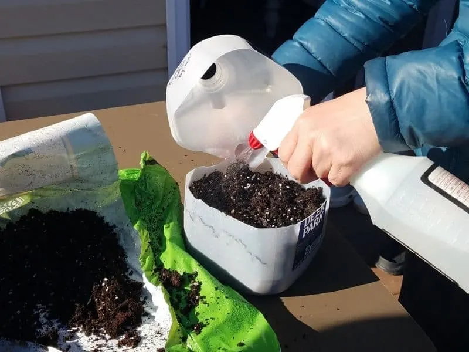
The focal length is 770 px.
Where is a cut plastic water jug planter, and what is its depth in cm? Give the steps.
Pixel: (252, 243)
Edge pixels: (184, 225), (315, 253)
Span in pixels = sqrt((315 - 184)^2 + (253 - 225)^2) = 134 px
True span ≈ 14.7 cm
Distance = focal length * true span / span in pixels = 770 * 14.7 / 134 = 84.5 cm
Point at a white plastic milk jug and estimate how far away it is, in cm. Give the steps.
Pixel: (219, 130)
Edge pixels: (212, 37), (263, 294)
Span in pixels = sqrt((263 - 212)^2 + (294 - 37)^2) = 262 px
True span ≈ 29.5 cm
Distance = focal length * true span / span in pixels = 770 * 29.5 / 262 = 86.7 cm
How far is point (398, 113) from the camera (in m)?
0.717
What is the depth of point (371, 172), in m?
0.773
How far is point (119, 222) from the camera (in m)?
0.920
